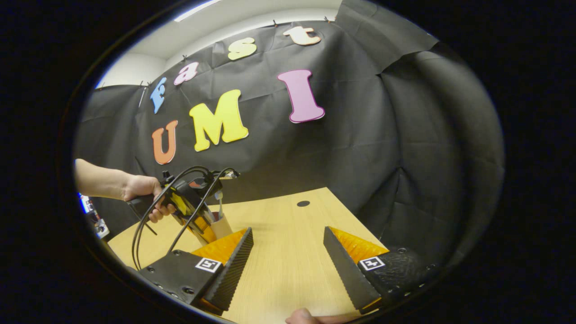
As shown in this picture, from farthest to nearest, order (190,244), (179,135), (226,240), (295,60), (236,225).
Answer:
(179,135) > (295,60) > (236,225) > (190,244) > (226,240)

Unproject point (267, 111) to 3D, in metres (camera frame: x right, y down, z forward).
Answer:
(-0.109, -0.302, 0.651)

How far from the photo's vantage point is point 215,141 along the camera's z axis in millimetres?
697

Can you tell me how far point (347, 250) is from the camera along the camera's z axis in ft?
0.295

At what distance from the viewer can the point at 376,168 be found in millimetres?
636

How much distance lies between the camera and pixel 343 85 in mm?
585

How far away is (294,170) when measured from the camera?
0.690 m

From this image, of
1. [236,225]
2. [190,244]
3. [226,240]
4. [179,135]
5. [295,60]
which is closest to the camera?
[226,240]

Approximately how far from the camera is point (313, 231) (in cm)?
37.4

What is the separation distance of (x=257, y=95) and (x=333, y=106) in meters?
0.386

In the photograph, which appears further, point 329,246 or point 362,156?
point 362,156

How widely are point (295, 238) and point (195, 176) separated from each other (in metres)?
0.689

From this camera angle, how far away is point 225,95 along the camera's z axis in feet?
2.165

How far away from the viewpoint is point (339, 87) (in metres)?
0.589

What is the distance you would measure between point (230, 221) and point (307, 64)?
934 mm

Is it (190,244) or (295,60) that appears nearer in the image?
(190,244)

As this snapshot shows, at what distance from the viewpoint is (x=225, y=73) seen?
2.117 feet

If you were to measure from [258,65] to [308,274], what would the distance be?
1.023 m

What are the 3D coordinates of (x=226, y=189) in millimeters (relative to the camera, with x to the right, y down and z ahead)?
(-347, 145, 724)

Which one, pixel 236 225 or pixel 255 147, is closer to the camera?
pixel 236 225

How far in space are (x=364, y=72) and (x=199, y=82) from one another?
1.014 metres

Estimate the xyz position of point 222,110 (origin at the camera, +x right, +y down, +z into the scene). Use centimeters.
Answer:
(-36.4, -34.7, 67.2)

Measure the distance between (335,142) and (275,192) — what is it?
39.9 centimetres
